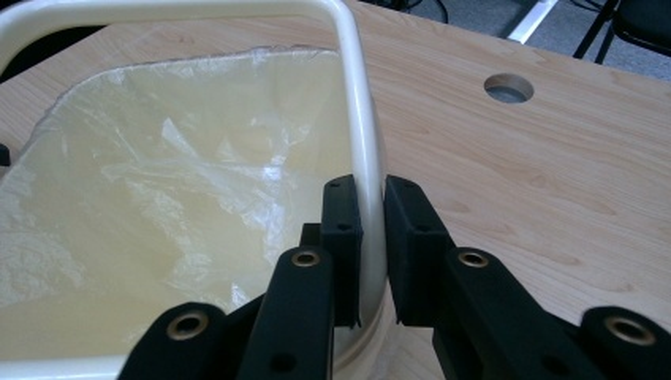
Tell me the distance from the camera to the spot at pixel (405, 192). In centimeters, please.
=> 9
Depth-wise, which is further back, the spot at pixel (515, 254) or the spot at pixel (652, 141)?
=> spot at pixel (652, 141)
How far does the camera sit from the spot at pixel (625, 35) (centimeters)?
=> 72
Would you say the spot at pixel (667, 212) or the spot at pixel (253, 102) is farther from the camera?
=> spot at pixel (667, 212)
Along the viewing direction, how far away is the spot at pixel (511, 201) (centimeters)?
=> 28
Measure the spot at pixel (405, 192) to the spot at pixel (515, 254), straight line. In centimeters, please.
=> 21
